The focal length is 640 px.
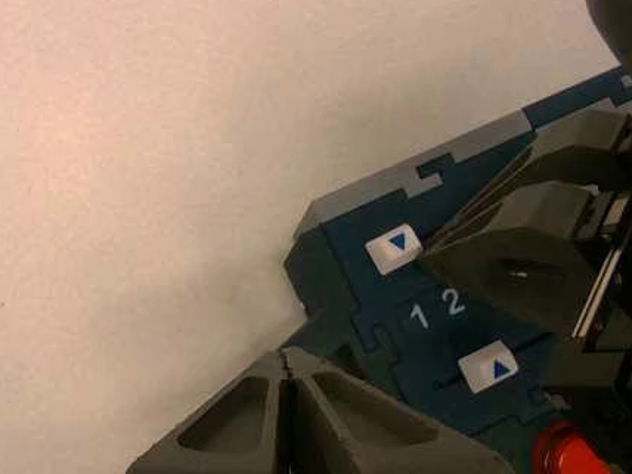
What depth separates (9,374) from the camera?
1.009 feet

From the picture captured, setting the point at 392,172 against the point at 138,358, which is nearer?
the point at 392,172

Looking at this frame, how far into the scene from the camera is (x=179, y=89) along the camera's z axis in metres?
0.349

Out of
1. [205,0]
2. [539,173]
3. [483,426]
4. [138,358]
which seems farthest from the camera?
[205,0]

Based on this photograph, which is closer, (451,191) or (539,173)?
(539,173)

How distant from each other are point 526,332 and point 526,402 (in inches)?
1.06

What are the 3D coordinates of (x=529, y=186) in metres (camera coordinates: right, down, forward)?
(0.062, -0.015, 0.198)

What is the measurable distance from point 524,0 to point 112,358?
308 millimetres

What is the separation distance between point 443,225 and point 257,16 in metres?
0.176

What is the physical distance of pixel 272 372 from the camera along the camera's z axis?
12.1cm

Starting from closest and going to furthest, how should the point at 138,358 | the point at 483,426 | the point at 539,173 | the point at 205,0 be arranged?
the point at 539,173, the point at 483,426, the point at 138,358, the point at 205,0

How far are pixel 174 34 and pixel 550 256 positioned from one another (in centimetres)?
25.1

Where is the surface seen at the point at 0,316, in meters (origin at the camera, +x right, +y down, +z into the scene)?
(-0.162, 0.041, 0.312)

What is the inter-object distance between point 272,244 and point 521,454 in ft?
0.516

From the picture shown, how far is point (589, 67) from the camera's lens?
0.389 metres

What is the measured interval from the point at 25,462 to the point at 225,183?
176 millimetres

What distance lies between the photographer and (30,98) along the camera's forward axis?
33.5 cm

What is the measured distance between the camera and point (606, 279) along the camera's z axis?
0.525 feet

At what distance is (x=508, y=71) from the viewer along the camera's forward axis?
38.1 centimetres

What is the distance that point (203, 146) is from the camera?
1.133 ft

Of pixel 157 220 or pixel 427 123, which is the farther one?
pixel 427 123

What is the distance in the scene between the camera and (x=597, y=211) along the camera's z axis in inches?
7.03

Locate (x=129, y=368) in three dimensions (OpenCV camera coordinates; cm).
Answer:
(-9.6, 6.8, 31.8)
